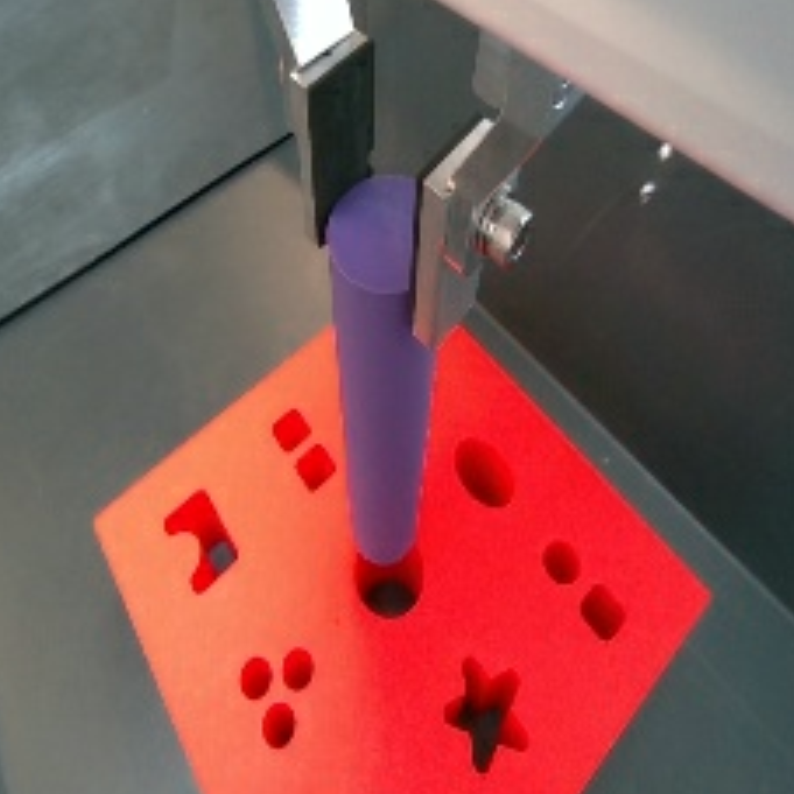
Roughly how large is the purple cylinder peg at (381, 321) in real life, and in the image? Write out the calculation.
Physical size: about 14.0 cm
Edge pixels: (370, 180), (401, 557)
Size in pixels = sqrt((401 - 370)^2 + (557 - 180)^2) = 378 px
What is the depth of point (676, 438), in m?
0.330
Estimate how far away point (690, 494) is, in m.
0.333
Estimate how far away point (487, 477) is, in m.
0.322
